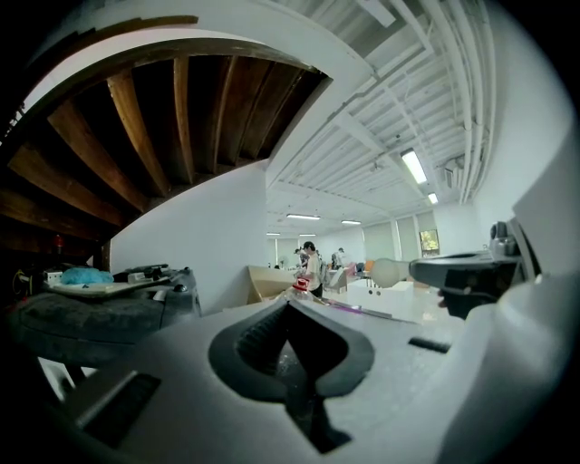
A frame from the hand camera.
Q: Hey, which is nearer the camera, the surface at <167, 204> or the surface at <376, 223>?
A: the surface at <167, 204>
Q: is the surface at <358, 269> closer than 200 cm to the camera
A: no
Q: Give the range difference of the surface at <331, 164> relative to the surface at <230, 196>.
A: ~60 cm
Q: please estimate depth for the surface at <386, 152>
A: ~142 cm
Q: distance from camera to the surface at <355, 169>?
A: ~208 cm
